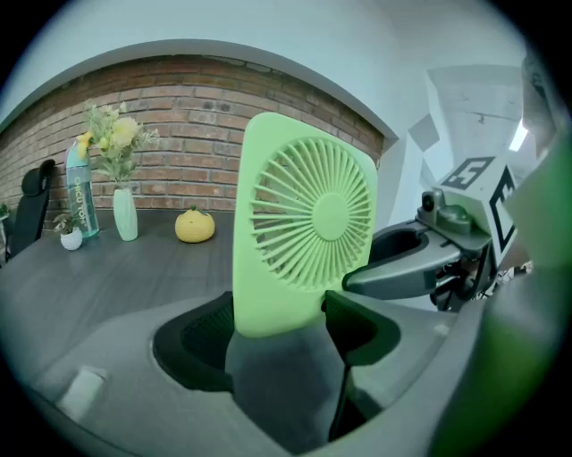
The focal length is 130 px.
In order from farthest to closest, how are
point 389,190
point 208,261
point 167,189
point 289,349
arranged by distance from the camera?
point 389,190
point 167,189
point 208,261
point 289,349

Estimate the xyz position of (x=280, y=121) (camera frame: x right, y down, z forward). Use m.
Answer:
(-0.002, -0.065, 0.071)

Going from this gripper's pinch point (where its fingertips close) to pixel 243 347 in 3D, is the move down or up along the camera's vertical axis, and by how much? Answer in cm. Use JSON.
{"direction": "down", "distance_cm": 8.2}

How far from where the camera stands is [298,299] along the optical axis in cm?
8.8

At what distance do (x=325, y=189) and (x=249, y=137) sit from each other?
0.06m

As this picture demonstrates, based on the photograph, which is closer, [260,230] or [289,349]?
[260,230]

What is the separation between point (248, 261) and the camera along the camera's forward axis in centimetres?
7.3

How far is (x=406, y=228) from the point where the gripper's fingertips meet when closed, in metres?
0.13

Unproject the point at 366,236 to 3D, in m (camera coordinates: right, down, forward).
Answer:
(0.071, 0.008, 0.105)

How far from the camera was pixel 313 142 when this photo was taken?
0.08 m

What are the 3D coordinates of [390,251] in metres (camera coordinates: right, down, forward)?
(0.127, 0.030, 0.136)

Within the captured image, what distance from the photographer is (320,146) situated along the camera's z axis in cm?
8.5

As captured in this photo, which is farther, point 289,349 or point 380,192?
point 380,192

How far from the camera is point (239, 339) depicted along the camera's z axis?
4.93 inches

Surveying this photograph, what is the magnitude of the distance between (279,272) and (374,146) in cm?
115.3

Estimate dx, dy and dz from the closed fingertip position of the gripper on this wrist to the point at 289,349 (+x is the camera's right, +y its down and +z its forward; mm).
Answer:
(-2, 89, 14)

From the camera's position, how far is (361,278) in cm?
9.2

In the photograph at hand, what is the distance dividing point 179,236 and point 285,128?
0.34m

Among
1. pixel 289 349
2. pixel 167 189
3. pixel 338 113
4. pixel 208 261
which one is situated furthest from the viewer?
pixel 338 113

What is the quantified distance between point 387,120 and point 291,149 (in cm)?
103.8

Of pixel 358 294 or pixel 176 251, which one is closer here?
pixel 358 294

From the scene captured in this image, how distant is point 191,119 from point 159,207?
0.39 m

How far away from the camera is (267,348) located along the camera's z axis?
0.399 ft

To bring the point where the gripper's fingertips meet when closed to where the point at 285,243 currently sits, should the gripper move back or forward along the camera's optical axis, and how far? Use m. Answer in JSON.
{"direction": "back", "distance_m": 0.028}

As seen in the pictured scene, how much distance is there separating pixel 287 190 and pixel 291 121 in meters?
0.05

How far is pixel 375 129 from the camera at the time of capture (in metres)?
0.74

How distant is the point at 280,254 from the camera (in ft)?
0.27
